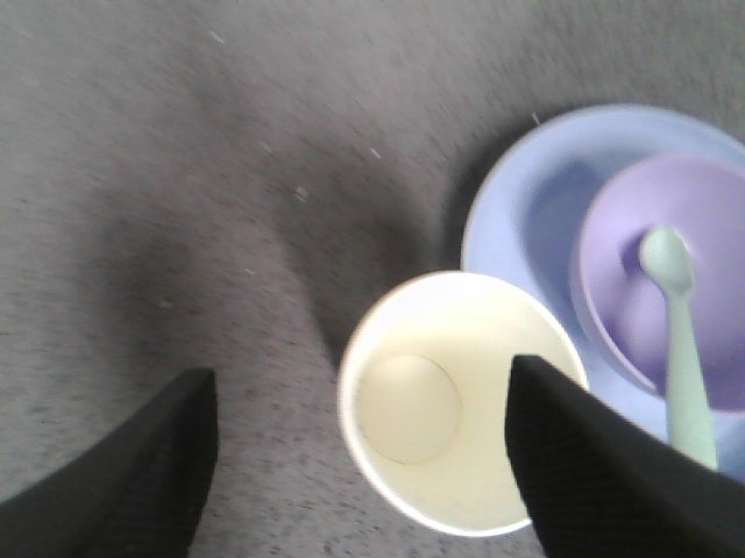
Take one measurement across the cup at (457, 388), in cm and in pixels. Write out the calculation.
Real size ≈ 9.4 cm
Endpoints: (405, 514), (503, 281)
Apparent size = sqrt((503 - 405)^2 + (514 - 281)^2) = 253 px
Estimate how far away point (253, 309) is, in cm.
32.7
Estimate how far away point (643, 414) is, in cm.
32.4
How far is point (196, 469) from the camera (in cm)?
9.8
